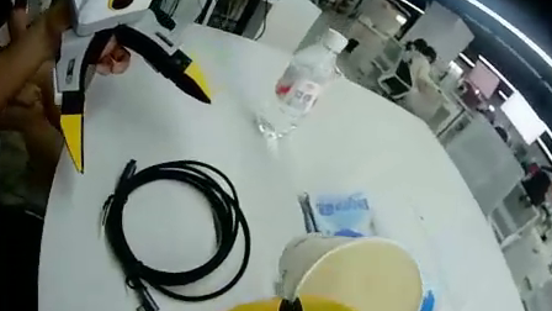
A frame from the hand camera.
[request] If the photo is trimmed a little at a time from the top, which of the paper cup or the bottle at pixel (309, 72) gets cut off first?
[reply] the bottle
[request] Working up from the photo's lower edge, would the paper cup be met sooner than the bottle at pixel (309, 72)?
[reply] yes
[request] If depth keying removed only the more distant of the bottle at pixel (309, 72) and the paper cup, would the paper cup stay in the picture?
[reply] yes
[request] Scanning this image left to right, as in English, would you reach the paper cup before or after the centre?
[reply] after
